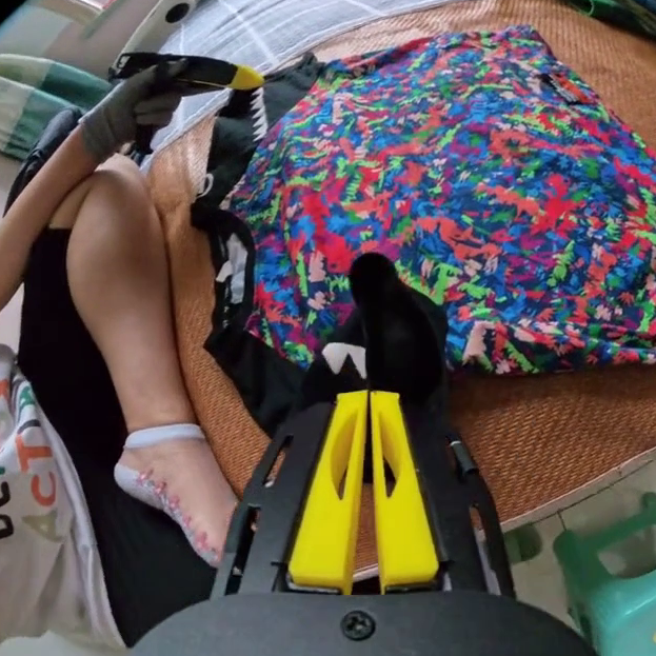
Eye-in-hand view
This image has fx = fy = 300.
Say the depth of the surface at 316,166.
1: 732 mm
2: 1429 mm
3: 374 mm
3
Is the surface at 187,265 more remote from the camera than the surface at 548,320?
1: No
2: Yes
2
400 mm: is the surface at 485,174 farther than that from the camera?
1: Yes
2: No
2
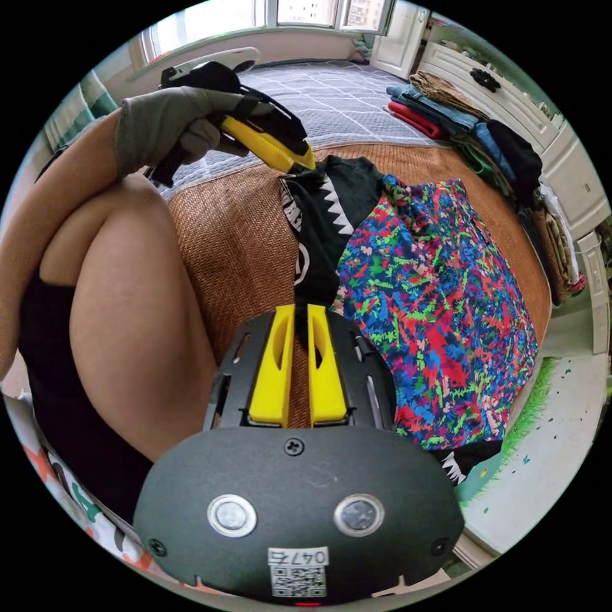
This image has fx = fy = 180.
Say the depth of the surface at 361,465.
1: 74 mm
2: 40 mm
2
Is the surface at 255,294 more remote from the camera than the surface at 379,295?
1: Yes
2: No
1
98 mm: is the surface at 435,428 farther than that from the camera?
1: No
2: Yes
2
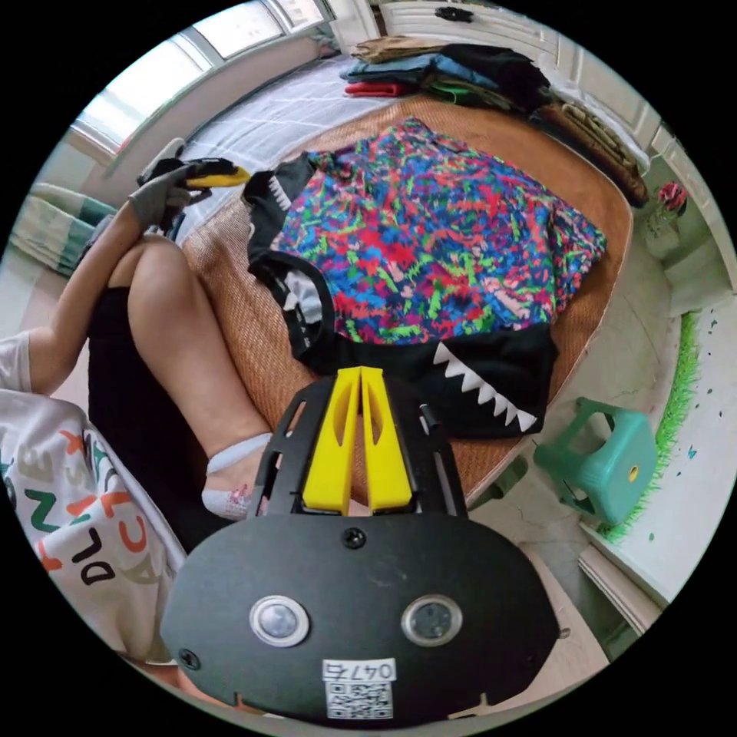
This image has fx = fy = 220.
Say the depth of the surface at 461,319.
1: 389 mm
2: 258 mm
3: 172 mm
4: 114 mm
2
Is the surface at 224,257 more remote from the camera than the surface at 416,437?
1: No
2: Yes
2
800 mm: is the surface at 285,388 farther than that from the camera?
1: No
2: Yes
1
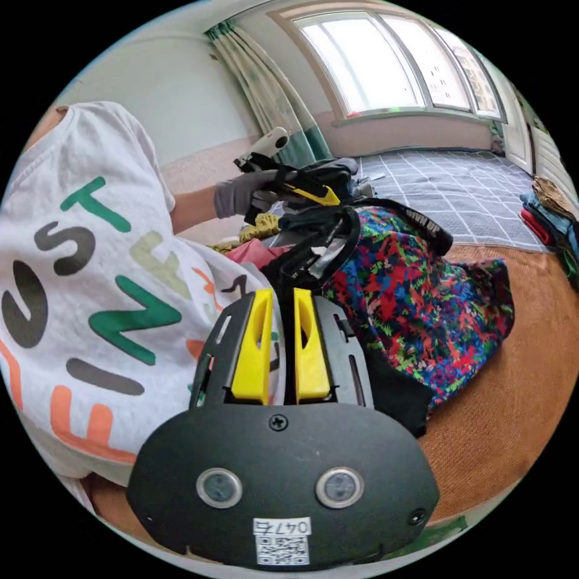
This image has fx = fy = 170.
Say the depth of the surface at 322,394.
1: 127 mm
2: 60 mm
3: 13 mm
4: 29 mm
2
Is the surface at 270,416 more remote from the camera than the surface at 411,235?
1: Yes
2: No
2
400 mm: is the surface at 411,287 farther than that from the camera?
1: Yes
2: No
2
